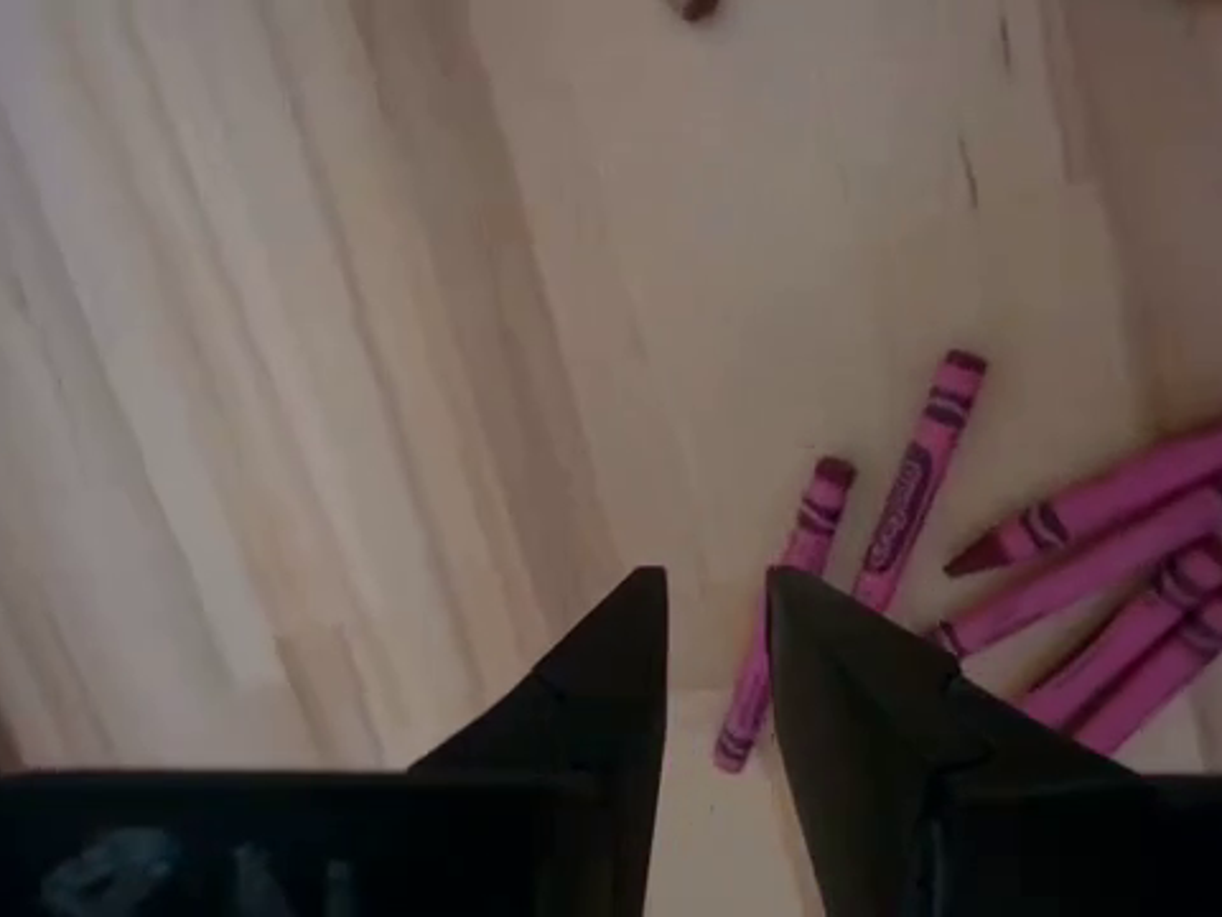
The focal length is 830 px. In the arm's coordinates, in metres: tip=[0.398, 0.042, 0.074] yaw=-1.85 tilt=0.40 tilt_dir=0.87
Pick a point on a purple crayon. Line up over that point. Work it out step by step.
Purple crayon: pixel (823, 497)
Spot straight below the gripper: (825, 499)
Offset right in the picture ≈ 0.000 m
Offset up in the picture ≈ 0.000 m
Picture right, in the arm's axes = (cos(yaw), sin(yaw)) = (cos(-1.85), sin(-1.85)) = (-0.276, -0.961)
Picture up, in the arm's axes = (-sin(yaw), cos(yaw)) = (0.961, -0.276)
Move = offset right × picture right + offset up × picture up = 0.000 × (-0.276, -0.961) + 0.000 × (0.961, -0.276) = (0.000, 0.000) m
Target = tip + move = (0.398, 0.042) + (0.000, 0.000) = (0.398, 0.042) m
Distance to move = √(0.000² + 0.000²) = 0.000 m
Already lined up (within 0.02 m)? 0.000 < 0.02, so yes
